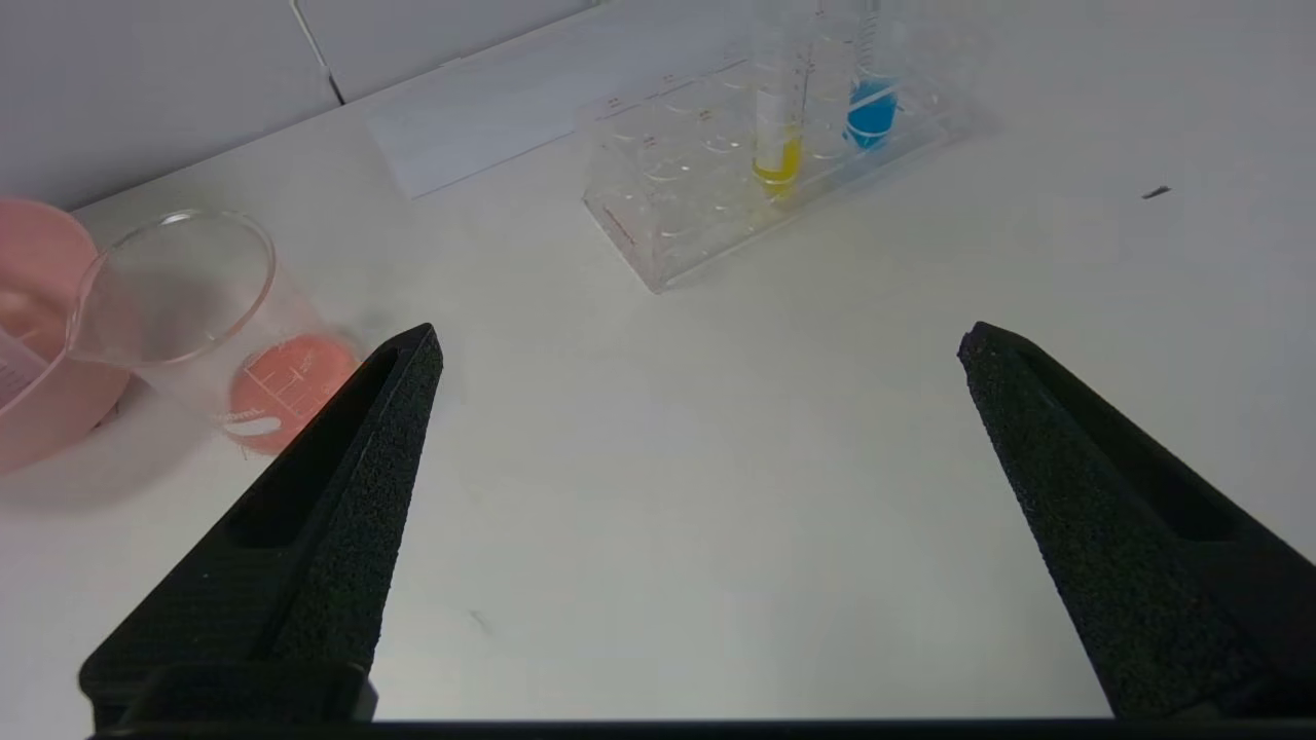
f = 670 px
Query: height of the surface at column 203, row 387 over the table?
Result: 3.2 in
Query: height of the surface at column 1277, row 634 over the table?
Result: 10.2 in
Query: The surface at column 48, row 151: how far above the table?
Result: 1.6 in
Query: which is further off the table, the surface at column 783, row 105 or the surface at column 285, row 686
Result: The surface at column 285, row 686
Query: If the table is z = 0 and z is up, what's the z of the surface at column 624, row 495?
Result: 0.0 in
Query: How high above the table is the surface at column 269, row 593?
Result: 10.1 in
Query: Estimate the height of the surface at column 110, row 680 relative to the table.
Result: 10.3 in
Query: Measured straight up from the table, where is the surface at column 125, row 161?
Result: 0.6 in
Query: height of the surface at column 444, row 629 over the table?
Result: 0.0 in
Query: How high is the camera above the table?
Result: 12.9 in
